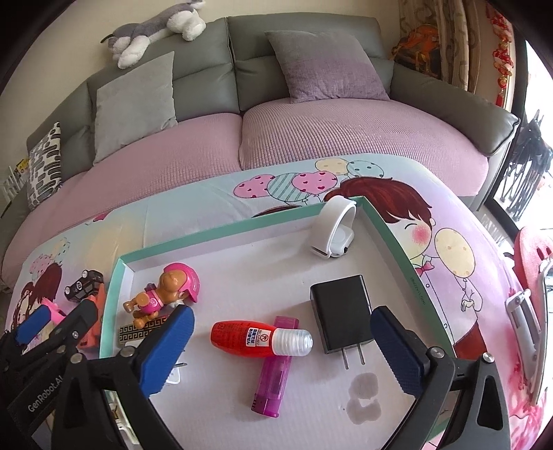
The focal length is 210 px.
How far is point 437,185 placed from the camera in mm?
265

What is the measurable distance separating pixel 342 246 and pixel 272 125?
0.412 metres

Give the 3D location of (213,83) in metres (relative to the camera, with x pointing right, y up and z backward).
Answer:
(-0.274, 0.655, -0.652)

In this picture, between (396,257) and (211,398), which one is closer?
(211,398)

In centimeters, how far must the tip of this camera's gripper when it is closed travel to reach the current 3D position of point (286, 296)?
5.6

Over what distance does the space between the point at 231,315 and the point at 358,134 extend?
0.437m

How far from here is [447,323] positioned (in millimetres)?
138

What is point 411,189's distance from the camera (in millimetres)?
253

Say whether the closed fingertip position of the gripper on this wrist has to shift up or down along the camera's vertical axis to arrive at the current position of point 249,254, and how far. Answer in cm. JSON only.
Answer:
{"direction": "up", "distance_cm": 2.7}

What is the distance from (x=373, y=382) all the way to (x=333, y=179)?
254 mm

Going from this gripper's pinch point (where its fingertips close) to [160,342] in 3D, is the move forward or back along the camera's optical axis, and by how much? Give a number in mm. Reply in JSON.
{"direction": "back", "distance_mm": 58}

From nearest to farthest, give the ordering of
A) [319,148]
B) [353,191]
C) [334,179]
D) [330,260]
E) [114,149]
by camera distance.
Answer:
[330,260], [353,191], [334,179], [319,148], [114,149]

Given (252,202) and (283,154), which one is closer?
(252,202)

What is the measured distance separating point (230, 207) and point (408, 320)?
239 mm

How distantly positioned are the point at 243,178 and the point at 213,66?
0.770m

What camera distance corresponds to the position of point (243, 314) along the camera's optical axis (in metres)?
0.177

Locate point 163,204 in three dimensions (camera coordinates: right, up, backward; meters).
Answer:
(-0.187, 0.065, -0.301)

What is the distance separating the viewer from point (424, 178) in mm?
276

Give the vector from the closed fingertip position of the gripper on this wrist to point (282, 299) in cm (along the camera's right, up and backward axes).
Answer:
(0.1, -1.2, -5.4)

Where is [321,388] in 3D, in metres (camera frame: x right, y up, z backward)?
(0.031, -0.108, -0.131)

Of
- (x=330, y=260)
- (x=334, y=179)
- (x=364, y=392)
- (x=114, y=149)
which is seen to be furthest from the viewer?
(x=114, y=149)

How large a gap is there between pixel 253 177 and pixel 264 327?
238mm

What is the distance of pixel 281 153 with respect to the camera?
39.8 cm

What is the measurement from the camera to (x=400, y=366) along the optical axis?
6.9cm

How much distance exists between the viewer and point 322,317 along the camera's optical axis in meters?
0.140

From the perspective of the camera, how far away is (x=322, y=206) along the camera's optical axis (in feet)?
0.695

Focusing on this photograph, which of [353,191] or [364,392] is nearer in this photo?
[364,392]
